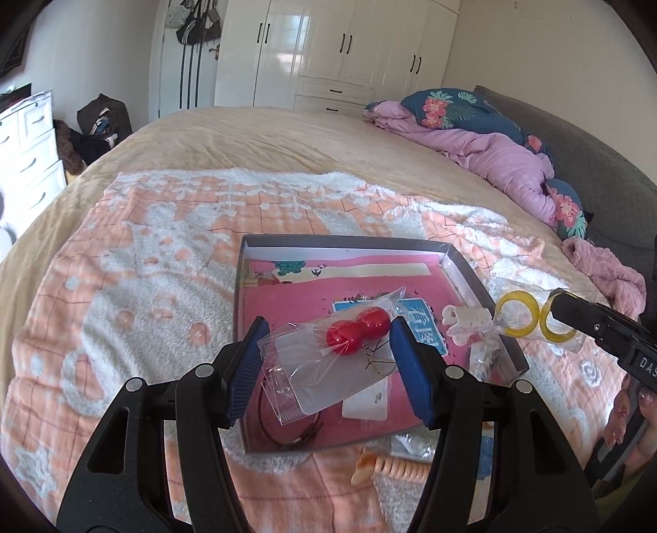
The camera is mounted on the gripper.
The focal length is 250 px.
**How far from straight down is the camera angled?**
49°.

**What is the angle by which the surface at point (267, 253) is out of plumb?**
10°.

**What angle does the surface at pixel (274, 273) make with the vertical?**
89°.

